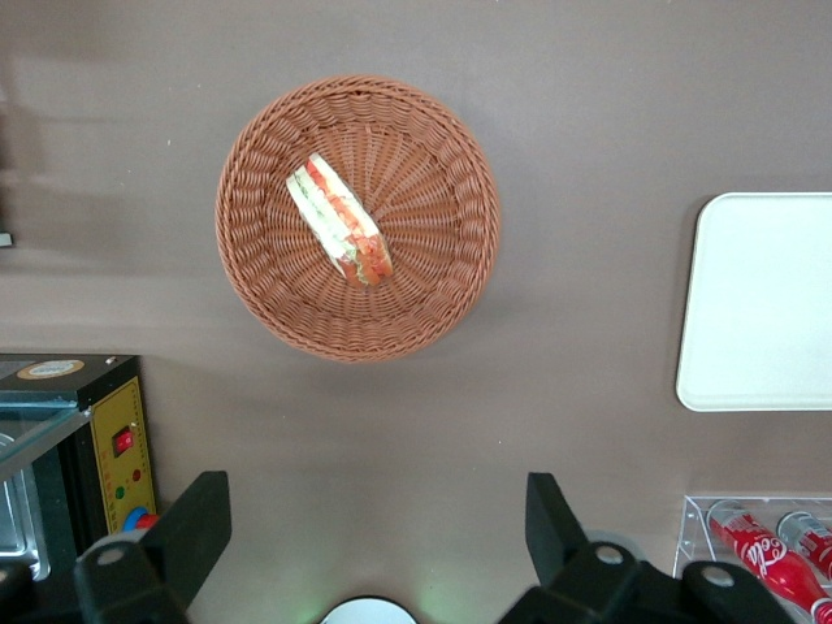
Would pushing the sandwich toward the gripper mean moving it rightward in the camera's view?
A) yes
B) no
A)
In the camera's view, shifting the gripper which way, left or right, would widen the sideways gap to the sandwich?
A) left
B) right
B)
